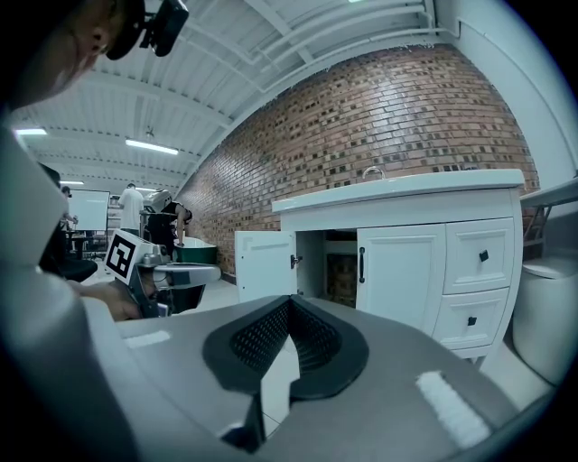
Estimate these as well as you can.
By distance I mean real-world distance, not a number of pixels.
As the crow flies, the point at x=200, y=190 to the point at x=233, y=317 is 3.4m.
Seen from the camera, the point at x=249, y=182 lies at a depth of 1.5m.
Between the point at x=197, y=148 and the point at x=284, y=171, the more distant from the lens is the point at x=197, y=148.
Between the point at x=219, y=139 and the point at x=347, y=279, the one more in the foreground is the point at x=347, y=279.
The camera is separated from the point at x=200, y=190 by 2.7m.
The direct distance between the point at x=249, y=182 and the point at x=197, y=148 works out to 2.7m.
